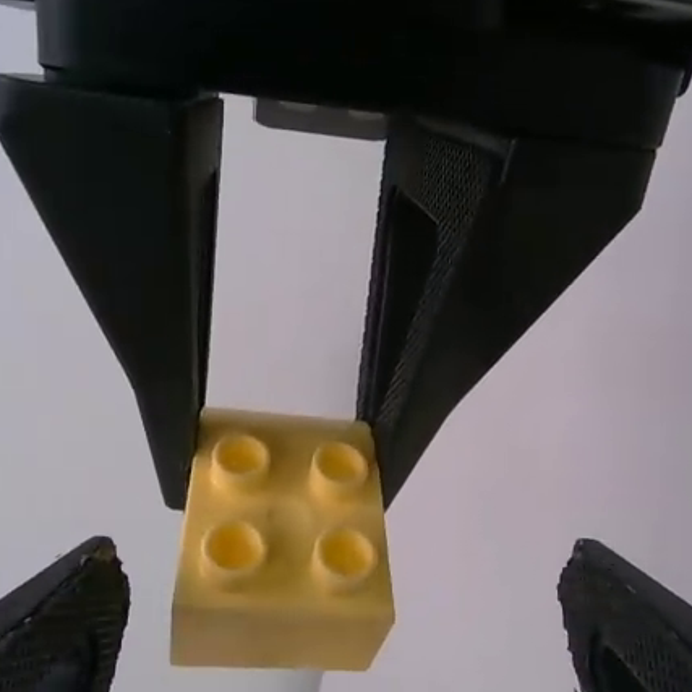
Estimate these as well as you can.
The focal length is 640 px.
How far left/right must the TCP travel to sit in line with the yellow block @ (282, 538) in centimetres? left by 0.8
